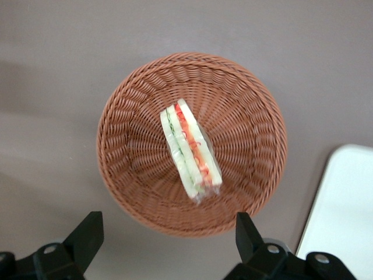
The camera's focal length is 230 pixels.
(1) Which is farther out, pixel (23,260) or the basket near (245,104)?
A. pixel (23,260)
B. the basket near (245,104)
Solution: B.
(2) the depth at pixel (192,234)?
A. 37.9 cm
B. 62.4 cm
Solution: A.
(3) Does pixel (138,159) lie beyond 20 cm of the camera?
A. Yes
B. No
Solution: A.
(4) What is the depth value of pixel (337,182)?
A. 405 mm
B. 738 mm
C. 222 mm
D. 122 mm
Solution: A.
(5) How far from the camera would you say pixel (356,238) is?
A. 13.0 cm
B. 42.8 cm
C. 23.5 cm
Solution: B.
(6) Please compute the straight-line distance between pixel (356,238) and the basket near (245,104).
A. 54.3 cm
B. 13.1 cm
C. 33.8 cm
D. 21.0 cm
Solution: C.
